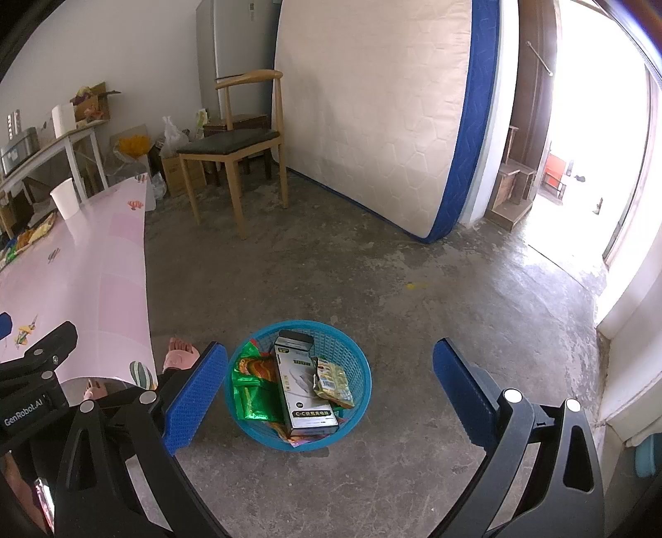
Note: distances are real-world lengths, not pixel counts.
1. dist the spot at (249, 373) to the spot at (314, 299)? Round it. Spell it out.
forty-three centimetres
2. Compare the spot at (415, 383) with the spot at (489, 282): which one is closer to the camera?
the spot at (415, 383)
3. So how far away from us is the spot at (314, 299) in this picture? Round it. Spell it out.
eighty-two centimetres
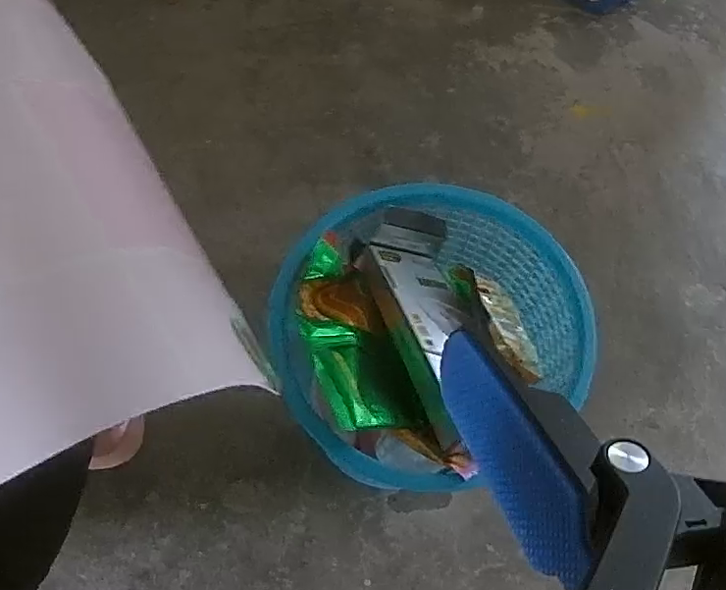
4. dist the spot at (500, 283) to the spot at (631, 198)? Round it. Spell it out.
thirty-nine centimetres
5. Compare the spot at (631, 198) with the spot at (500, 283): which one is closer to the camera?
the spot at (500, 283)
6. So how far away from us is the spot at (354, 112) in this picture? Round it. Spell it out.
eighty-four centimetres
